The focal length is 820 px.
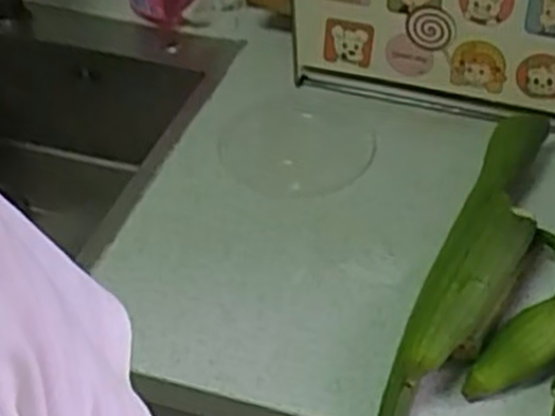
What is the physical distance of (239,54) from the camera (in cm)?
110.9

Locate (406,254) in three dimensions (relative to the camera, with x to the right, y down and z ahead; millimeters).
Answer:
(132, 48, 830)

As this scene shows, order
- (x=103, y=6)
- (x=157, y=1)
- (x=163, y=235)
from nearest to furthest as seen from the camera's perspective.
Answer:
(x=163, y=235)
(x=157, y=1)
(x=103, y=6)

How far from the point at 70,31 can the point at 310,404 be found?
27.10 inches

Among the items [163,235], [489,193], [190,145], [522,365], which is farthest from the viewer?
[190,145]

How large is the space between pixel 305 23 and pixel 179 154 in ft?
0.672

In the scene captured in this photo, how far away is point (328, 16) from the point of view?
929 millimetres

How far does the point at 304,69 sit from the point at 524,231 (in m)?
0.370

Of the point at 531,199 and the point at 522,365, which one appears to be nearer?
the point at 522,365

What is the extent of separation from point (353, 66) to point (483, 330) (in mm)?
380

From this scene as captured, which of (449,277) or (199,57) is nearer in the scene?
(449,277)

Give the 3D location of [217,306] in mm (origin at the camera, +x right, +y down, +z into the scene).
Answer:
(-56, 94, 782)

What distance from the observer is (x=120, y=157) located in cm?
120.4

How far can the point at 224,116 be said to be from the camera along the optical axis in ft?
3.209

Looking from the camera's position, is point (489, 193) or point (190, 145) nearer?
point (489, 193)

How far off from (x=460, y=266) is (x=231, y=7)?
0.581 metres

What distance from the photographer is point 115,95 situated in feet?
3.680

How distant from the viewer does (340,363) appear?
2.386 feet

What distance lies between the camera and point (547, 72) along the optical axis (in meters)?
0.873

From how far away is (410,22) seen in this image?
2.909ft

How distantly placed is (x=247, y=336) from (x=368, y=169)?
0.828 feet

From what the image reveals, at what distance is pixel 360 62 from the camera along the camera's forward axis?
95.0cm

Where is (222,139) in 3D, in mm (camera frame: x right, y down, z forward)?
(-60, -76, 939)
